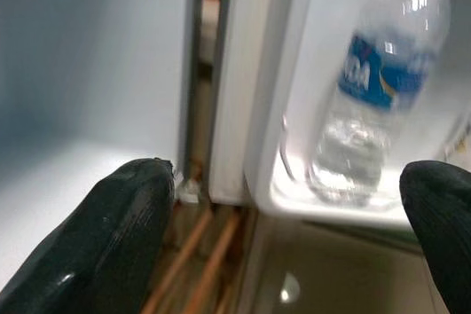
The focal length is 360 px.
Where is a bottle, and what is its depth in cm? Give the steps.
Position in the image: (403, 27)
Endpoints: (347, 53), (421, 86)
Apparent size = √((421 − 347)² + (86 − 53)²) = 81 px
Physical size ≈ 5.9 cm
Depth = focal length × physical size ÷ apparent size = 360 × 5.9 ÷ 81 = 26.2 cm
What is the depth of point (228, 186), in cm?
36.3
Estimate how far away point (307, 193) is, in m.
0.306
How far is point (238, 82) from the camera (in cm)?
30.6
